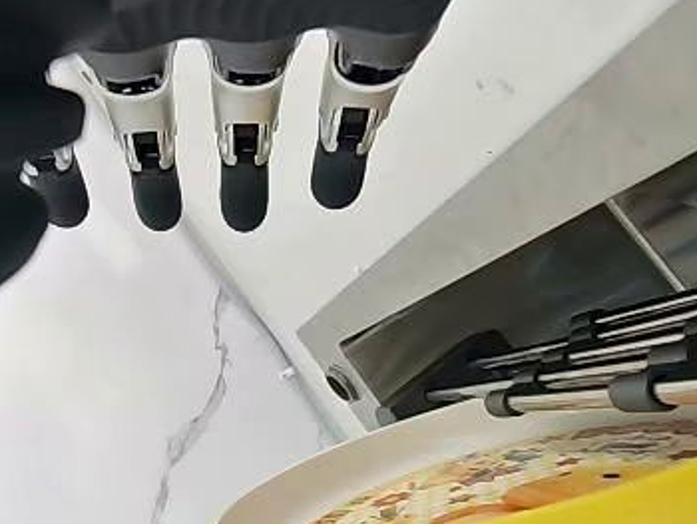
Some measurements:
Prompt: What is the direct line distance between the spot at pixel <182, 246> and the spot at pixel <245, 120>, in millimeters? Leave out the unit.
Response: 373

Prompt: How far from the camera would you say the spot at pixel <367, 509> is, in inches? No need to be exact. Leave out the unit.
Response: 10

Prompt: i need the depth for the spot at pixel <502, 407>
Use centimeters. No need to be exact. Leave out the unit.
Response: 24

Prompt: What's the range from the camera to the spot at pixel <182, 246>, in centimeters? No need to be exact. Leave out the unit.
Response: 50

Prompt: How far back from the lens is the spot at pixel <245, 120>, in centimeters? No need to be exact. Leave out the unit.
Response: 15

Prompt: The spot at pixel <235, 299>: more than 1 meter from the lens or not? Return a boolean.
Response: False

